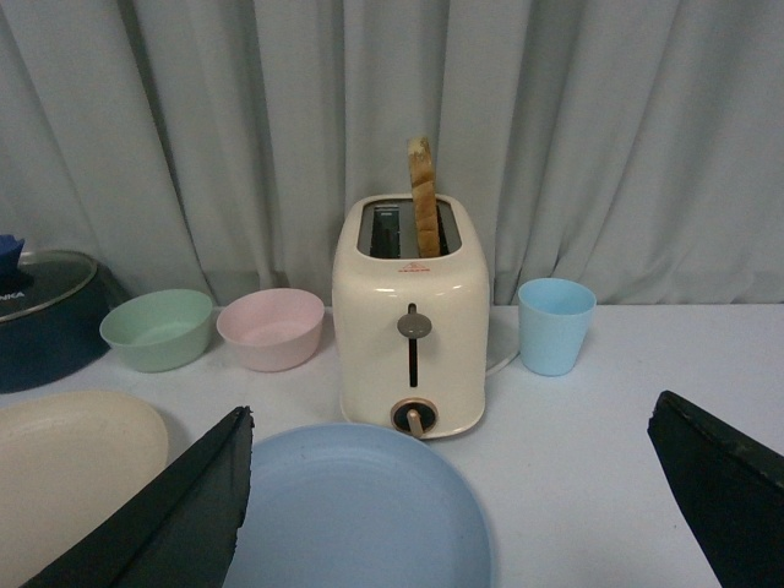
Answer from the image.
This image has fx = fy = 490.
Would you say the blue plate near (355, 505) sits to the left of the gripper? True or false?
True
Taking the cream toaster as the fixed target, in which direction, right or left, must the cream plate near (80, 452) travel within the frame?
right
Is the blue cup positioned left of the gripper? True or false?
False
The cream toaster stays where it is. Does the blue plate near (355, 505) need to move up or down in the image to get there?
up
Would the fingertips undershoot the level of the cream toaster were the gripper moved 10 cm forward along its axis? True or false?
True
